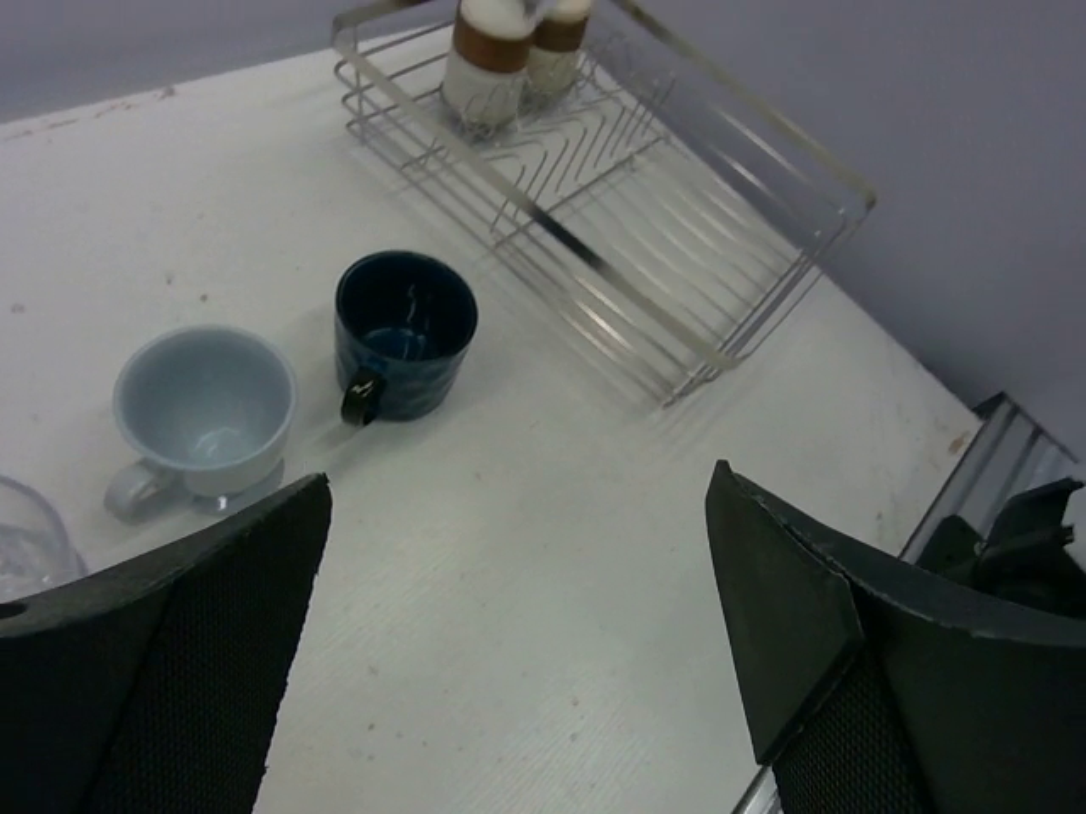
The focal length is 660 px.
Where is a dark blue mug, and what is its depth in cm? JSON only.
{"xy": [404, 309], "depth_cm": 47.3}
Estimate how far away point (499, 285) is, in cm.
55.6
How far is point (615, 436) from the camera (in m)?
0.518
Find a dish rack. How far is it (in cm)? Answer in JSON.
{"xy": [650, 199], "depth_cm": 67.3}
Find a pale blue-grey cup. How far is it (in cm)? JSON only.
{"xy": [206, 399], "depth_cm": 37.8}
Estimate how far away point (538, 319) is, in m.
0.551
